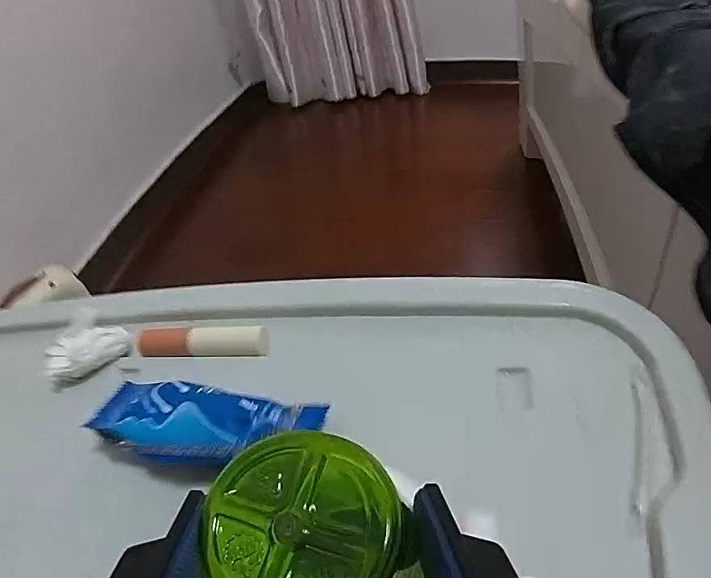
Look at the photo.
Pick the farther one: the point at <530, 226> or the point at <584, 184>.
the point at <530, 226>

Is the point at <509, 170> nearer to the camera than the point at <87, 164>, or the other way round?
the point at <87, 164>

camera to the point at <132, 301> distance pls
32.9 centimeters

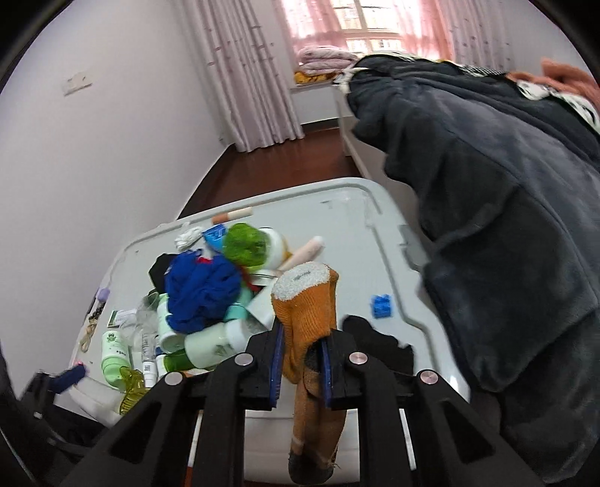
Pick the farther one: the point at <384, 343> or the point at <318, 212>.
the point at <318, 212>

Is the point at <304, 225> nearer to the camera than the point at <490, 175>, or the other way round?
the point at <490, 175>

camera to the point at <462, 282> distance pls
18.3 centimeters

